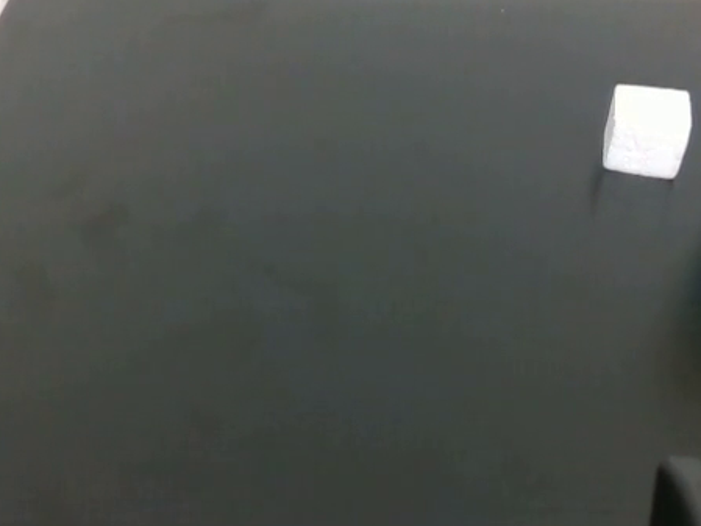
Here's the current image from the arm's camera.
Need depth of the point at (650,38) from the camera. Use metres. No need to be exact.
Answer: 0.56 m
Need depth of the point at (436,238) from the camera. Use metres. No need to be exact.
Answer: 0.40 m
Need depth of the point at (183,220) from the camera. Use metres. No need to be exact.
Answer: 0.41 m
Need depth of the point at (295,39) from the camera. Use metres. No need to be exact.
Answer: 0.54 m
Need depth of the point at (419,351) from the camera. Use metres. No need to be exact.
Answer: 0.35 m
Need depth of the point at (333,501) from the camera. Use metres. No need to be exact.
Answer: 0.30 m
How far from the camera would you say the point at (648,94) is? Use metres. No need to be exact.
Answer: 0.45 m
